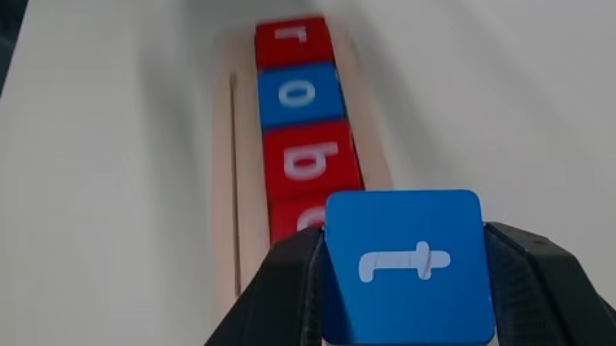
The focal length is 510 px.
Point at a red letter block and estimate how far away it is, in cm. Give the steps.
Pixel: (309, 158)
Opposite edges: (265, 167), (354, 152)
Size in pixels = √((354 − 265)² + (167 − 152)²) = 90 px
Actual size ≈ 3.1 cm
Depth = focal length × actual size ÷ size in pixels = 510 × 3.1 ÷ 90 = 17.6 cm
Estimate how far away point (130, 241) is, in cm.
17.2
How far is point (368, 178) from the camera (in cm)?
17.9
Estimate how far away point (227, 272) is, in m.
0.161
